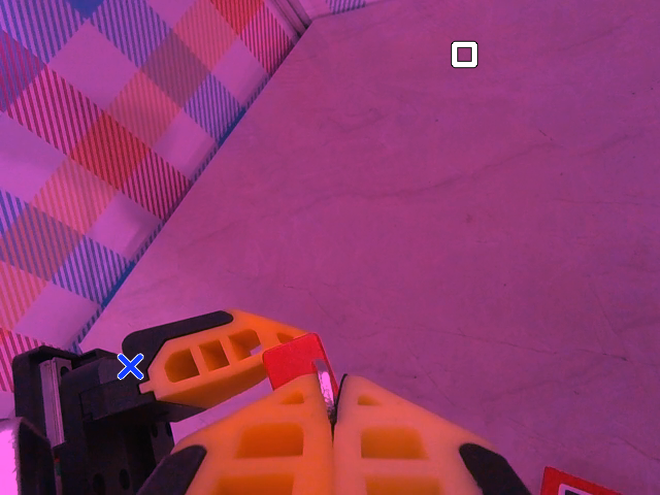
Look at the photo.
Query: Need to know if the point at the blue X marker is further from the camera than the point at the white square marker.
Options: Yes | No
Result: No
